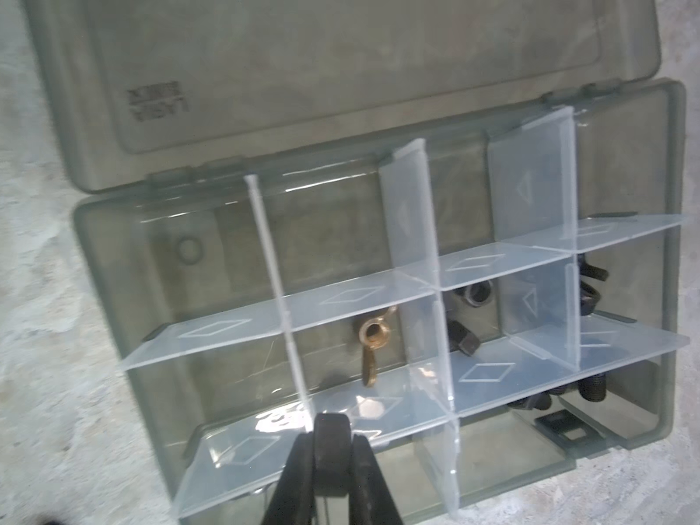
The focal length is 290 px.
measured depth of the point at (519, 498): 24.9 cm
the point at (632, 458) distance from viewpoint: 26.8 cm
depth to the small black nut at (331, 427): 9.4 cm
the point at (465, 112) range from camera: 19.3 cm
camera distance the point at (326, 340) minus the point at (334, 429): 9.8 cm
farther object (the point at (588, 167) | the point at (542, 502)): the point at (542, 502)
